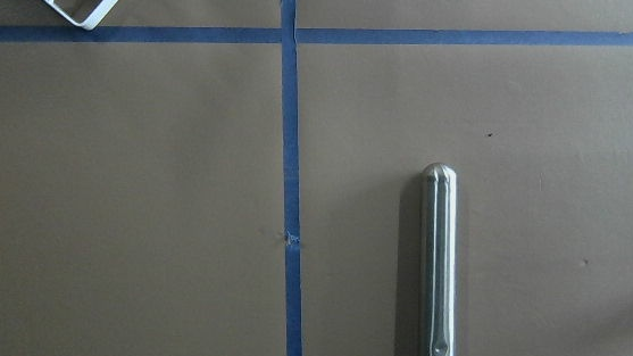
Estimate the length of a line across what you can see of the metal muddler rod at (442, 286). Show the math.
Actual size ≈ 2.2 cm
Endpoints: (421, 286), (454, 287)
Apparent size = √((454 - 421)² + (287 - 286)²) = 33 px
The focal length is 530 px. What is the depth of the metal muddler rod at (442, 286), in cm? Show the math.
Depth = focal length · actual size / apparent size = 530 · 2.2 / 33 = 35.3 cm
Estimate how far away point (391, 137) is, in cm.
35.5
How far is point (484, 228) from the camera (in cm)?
36.5
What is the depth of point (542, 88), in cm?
36.9
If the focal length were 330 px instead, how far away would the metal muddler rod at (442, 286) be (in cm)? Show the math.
Depth = focal length · actual size / apparent size = 330 · 2.2 / 33 = 22.0 cm
